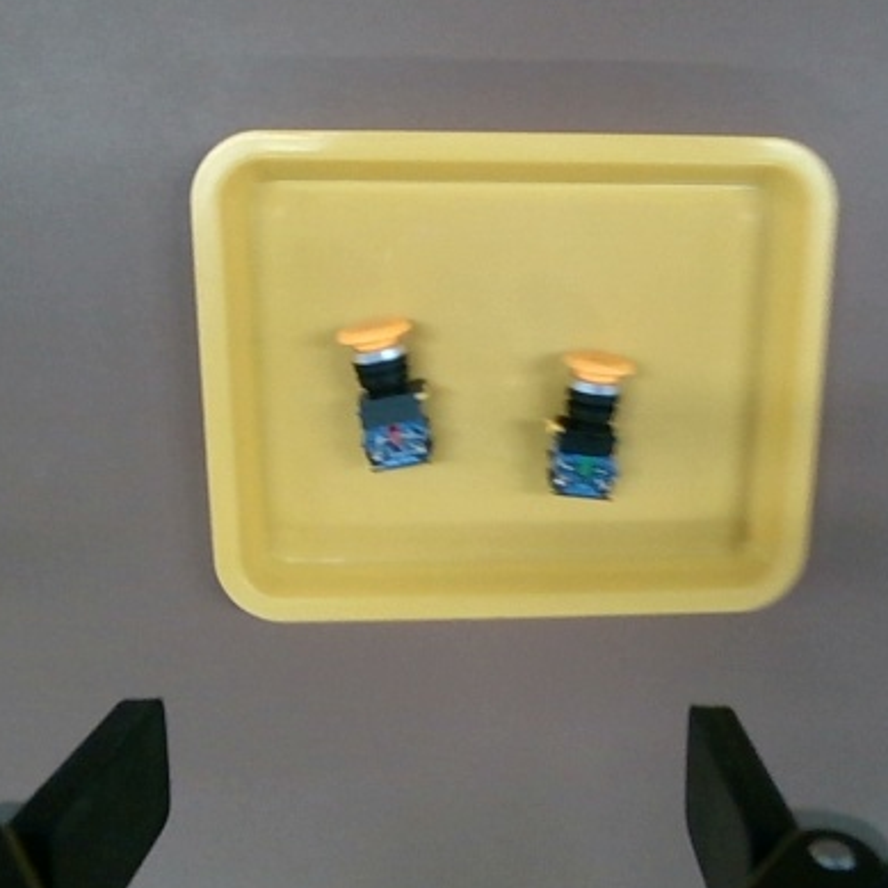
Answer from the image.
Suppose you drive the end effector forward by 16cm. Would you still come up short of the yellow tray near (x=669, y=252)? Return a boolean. True
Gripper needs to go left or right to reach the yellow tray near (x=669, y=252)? Right
